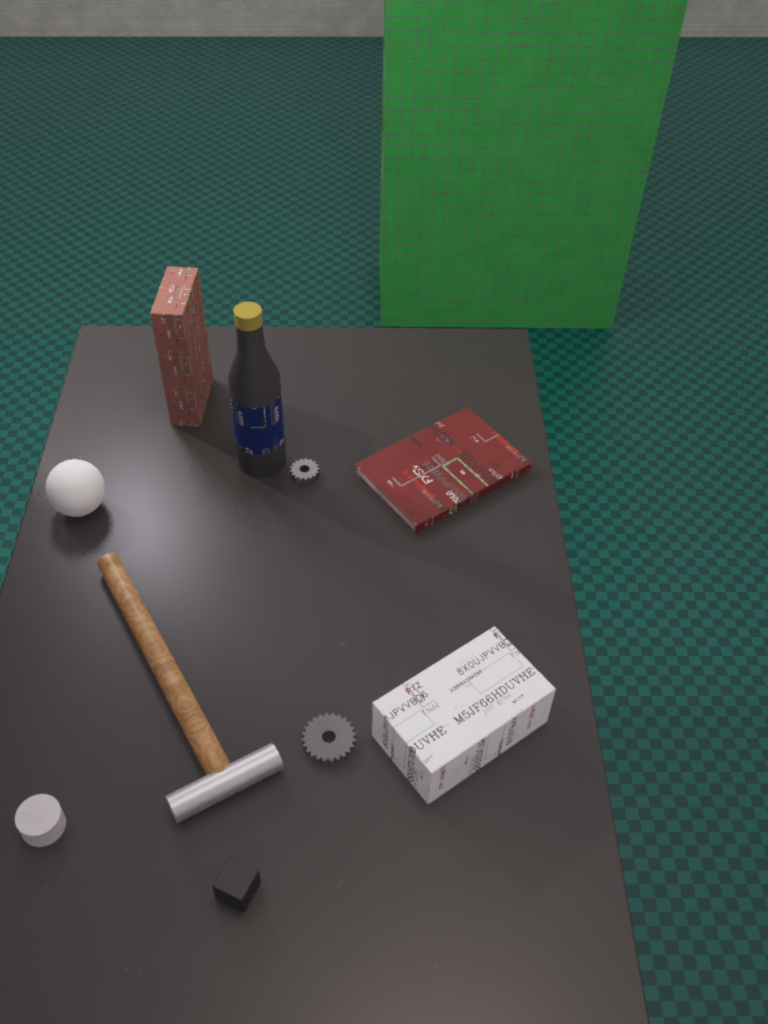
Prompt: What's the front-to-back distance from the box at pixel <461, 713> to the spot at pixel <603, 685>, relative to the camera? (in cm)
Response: The difference in camera distance, the spot at pixel <603, 685> minus the box at pixel <461, 713>, is 90.6 cm.

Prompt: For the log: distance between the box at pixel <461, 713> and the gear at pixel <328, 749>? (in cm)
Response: The distance separating the box at pixel <461, 713> and the gear at pixel <328, 749> is roughly 13.8 cm.

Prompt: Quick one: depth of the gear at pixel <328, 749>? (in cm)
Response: The camera sees the gear at pixel <328, 749> at a depth of 98.5 cm.

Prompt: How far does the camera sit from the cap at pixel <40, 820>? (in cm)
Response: In this image, the depth of the cap at pixel <40, 820> is roughly 91.6 cm.

